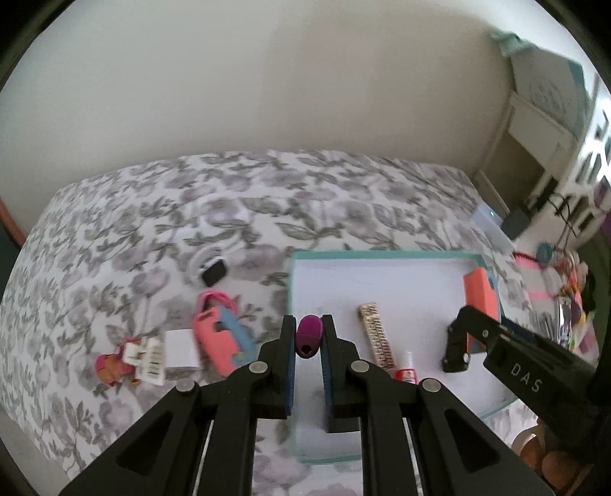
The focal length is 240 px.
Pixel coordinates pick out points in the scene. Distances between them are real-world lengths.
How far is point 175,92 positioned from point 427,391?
0.591m

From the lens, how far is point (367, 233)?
1.093ft

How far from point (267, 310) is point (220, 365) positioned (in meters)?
0.086

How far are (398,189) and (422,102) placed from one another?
0.238 meters

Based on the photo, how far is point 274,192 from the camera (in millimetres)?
371

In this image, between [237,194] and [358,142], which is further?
[358,142]

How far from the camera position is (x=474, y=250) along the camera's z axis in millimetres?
327

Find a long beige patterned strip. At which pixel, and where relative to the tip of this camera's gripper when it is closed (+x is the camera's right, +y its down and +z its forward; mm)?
(377, 333), offset (77, 41, 102)

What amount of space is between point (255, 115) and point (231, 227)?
275 mm

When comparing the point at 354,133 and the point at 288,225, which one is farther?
the point at 354,133

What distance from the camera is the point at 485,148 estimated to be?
0.443 metres

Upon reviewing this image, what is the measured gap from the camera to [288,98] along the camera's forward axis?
394 millimetres

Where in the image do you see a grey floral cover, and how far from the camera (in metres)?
(152,213), 0.345 metres

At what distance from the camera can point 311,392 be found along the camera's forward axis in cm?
21.2

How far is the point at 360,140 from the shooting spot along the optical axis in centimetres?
46.8

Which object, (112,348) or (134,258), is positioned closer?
(112,348)

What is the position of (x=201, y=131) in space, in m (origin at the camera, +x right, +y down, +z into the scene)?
(-0.233, -0.294, 0.431)

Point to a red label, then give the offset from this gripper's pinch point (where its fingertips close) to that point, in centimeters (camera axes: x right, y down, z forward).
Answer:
(406,372), offset (10.3, 7.8, 7.3)

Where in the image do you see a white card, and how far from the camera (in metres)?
(183, 349), 0.206 metres

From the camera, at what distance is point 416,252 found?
0.282 metres

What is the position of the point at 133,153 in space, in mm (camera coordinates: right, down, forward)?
(-443, -280, 438)
